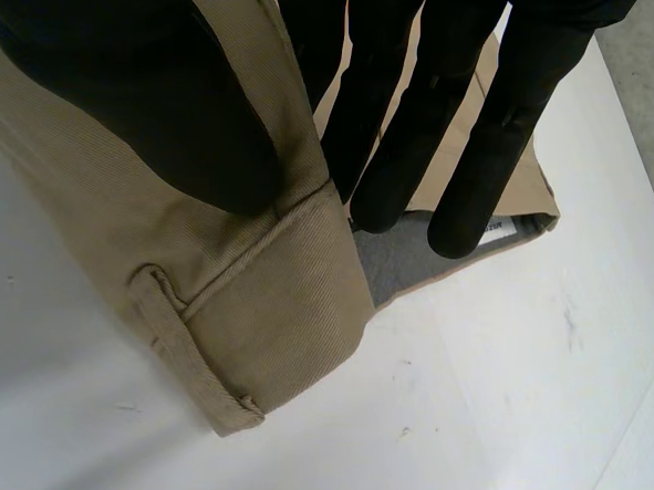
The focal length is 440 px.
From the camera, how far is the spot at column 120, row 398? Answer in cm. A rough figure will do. 15
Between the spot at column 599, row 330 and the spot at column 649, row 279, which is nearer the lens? spot at column 599, row 330
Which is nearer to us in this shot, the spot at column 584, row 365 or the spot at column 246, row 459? spot at column 246, row 459
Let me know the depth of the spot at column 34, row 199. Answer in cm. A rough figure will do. 14
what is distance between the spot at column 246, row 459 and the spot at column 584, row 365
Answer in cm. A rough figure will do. 30
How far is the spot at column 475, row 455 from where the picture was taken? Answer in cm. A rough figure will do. 25
